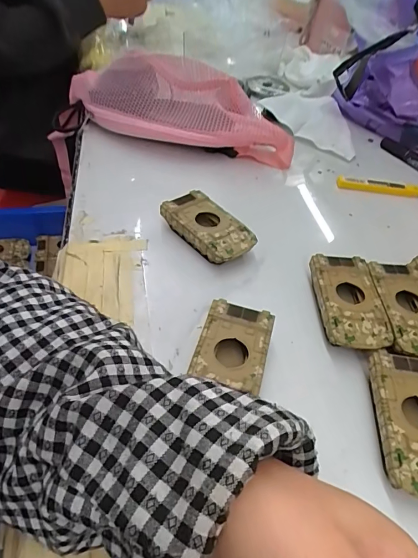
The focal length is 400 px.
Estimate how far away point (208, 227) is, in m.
0.382
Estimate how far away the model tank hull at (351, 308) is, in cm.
34.3
